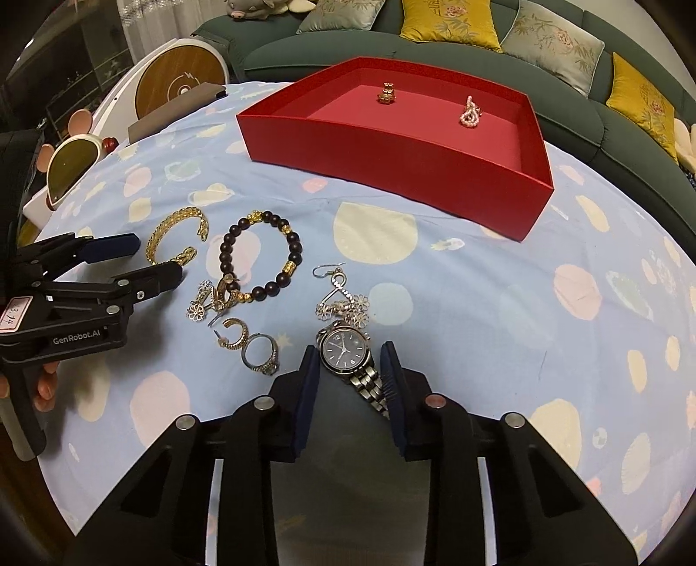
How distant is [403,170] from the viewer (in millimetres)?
160

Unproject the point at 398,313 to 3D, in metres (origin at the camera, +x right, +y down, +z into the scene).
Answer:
(0.026, 0.016, 0.136)

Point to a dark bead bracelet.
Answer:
(260, 257)

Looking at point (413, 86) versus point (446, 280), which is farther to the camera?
point (413, 86)

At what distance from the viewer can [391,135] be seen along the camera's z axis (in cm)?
14.1

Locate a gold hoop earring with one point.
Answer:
(235, 334)

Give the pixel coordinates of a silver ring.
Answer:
(260, 350)

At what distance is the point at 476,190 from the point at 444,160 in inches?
1.05

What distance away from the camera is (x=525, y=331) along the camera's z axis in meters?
0.123

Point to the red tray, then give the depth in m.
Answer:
[391, 148], 0.149 m

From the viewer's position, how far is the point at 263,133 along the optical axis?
18.3 centimetres

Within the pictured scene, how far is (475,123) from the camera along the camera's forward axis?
237 millimetres

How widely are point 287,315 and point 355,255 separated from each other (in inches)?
2.05

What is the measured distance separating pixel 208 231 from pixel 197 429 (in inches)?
6.02

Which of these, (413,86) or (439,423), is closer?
(439,423)

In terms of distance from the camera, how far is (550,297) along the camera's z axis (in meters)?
0.133

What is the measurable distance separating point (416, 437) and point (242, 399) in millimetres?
88

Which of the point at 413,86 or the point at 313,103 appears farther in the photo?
the point at 413,86

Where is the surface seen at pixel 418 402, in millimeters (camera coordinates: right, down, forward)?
(23, 40, 81)

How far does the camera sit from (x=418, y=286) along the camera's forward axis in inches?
5.63

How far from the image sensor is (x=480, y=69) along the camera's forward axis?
1.724 feet

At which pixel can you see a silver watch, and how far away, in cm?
(346,348), 12.0 cm
